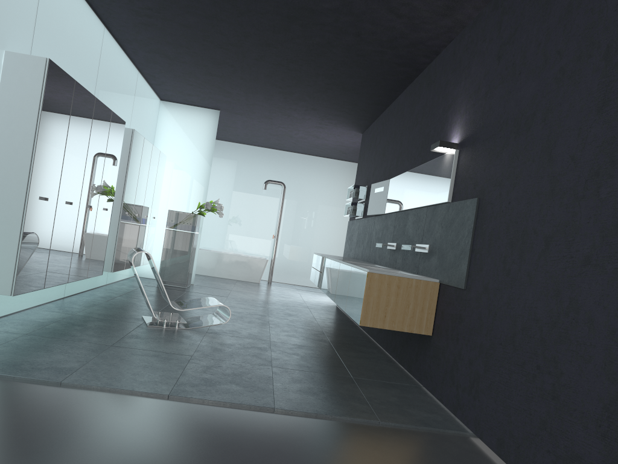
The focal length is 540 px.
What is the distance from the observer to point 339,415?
159 inches

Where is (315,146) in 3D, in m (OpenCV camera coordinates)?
(0.18, -2.54, 14.03)

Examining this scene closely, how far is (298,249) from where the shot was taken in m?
15.5

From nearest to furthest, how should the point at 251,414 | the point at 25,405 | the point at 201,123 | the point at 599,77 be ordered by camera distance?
the point at 599,77 < the point at 25,405 < the point at 251,414 < the point at 201,123

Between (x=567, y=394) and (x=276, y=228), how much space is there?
12.0 metres

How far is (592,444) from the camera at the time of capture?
271cm

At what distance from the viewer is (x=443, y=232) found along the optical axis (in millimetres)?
5374

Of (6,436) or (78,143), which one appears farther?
(78,143)

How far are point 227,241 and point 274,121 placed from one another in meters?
4.65

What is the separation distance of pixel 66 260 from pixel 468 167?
14.8 ft

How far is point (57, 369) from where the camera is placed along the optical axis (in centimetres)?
412

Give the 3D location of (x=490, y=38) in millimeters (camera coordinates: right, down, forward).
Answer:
(1682, -1902, 4962)

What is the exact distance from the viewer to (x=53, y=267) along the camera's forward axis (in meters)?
5.78

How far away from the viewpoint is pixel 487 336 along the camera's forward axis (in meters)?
4.09

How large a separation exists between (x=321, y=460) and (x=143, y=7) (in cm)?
573

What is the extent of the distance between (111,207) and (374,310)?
4.34 m

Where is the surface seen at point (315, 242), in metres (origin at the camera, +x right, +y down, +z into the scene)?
(0.18, -0.03, 15.51)

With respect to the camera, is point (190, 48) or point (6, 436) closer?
point (6, 436)

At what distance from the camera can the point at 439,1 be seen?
5.26 meters

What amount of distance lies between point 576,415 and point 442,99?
4.19 metres

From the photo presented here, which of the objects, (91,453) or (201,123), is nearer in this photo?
(91,453)

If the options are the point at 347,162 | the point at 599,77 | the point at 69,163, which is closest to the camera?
the point at 599,77

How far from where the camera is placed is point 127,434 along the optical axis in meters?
3.14
